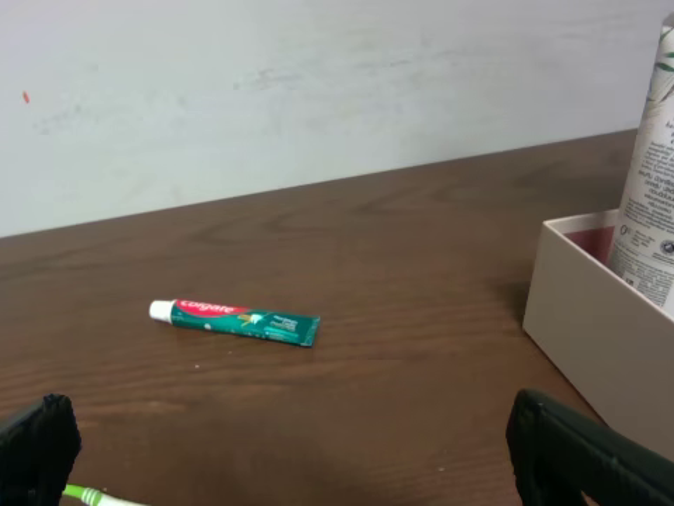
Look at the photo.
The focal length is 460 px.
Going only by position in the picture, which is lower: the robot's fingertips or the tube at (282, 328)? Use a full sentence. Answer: The robot's fingertips are lower in the picture.
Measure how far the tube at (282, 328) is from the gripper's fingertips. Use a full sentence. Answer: From the fingertips, the distance to the tube at (282, 328) comes to 269 mm.
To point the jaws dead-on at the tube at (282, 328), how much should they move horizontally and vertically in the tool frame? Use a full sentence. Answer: The in-plane displacement from the gripper axis to the tube at (282, 328) amounts to 1 mm right and 141 mm down.
